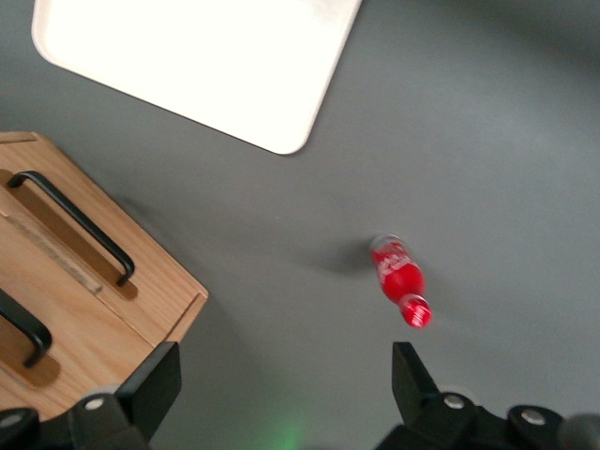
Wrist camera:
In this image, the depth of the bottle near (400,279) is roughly 41.7 centimeters.
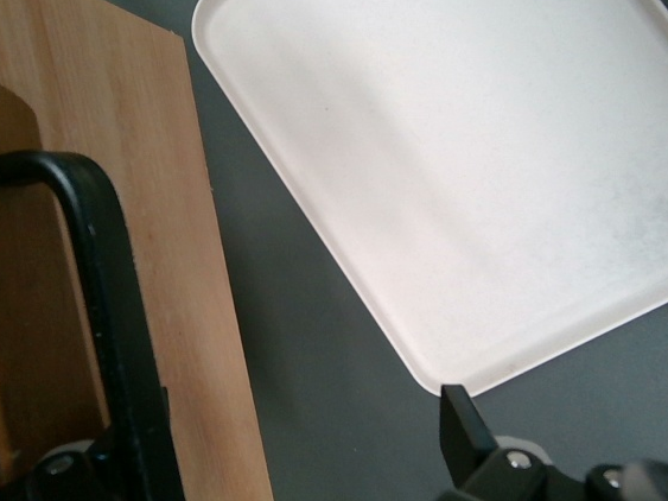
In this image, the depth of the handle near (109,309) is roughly 10.8 centimeters.
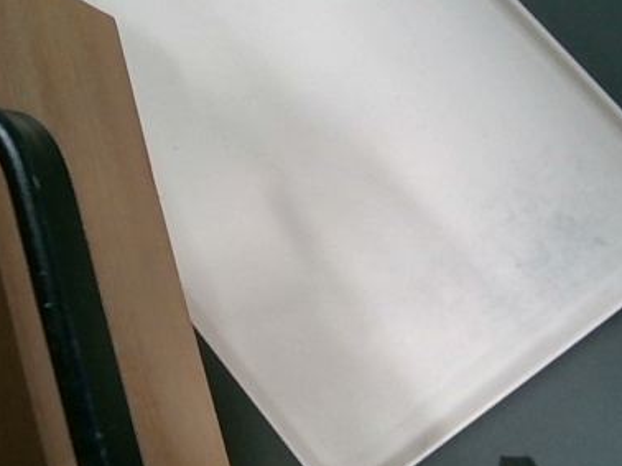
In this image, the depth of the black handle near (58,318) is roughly 12.1 centimeters.
